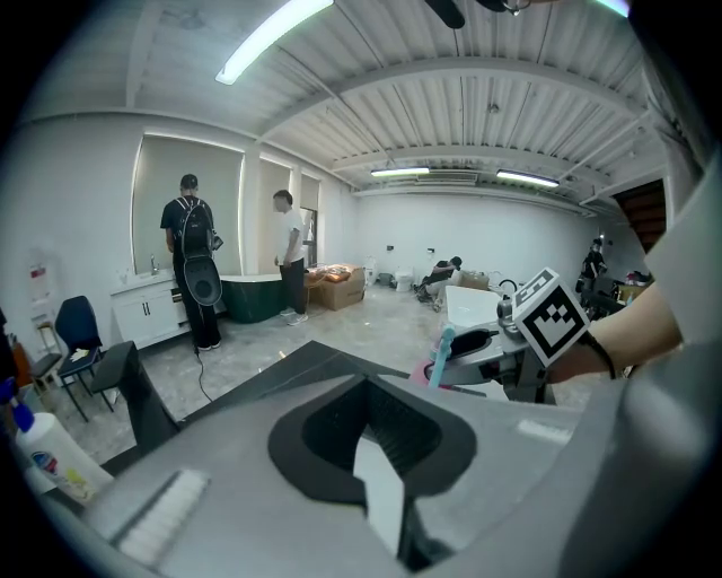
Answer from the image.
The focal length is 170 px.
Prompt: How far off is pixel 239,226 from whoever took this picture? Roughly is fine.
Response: 221 cm.

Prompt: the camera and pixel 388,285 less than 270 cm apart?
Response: No.

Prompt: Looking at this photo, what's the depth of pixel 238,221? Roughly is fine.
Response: 219 cm.

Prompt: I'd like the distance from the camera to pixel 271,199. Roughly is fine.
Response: 258 cm.

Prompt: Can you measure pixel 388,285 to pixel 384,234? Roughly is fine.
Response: 139 cm.

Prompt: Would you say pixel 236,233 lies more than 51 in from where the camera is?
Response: Yes.

